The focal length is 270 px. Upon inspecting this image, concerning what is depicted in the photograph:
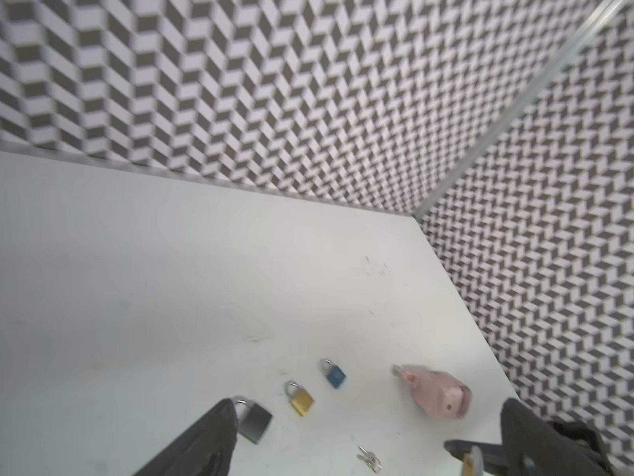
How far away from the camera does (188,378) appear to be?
32.7 centimetres

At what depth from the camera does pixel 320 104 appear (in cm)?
52.0

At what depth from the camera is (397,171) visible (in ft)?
2.367

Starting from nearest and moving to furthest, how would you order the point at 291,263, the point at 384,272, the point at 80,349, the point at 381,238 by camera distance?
the point at 80,349 < the point at 291,263 < the point at 384,272 < the point at 381,238

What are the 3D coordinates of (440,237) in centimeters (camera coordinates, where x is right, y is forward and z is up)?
(41.6, 83.2, 0.3)

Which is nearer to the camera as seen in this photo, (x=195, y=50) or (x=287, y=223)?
(x=195, y=50)

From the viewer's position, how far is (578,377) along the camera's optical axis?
51.6 cm

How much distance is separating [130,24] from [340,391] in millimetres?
515

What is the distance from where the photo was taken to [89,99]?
0.429 metres

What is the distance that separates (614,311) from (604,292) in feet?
0.138

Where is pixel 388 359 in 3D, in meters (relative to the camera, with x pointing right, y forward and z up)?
(0.133, 0.460, -0.211)

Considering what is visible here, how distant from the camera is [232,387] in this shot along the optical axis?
33.8 cm

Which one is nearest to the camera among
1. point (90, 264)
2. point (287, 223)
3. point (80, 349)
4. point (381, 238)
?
point (80, 349)

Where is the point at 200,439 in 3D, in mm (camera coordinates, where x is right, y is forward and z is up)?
(-31, 76, -52)

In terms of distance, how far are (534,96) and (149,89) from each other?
0.805m

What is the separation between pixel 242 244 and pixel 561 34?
2.596 feet

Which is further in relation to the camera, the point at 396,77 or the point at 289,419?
the point at 396,77

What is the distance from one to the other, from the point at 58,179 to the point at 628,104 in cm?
100.0

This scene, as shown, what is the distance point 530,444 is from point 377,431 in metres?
0.381

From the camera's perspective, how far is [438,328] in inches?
22.63

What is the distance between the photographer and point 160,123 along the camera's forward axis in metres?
0.472

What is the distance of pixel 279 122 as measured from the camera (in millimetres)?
523

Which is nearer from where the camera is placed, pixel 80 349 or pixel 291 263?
pixel 80 349
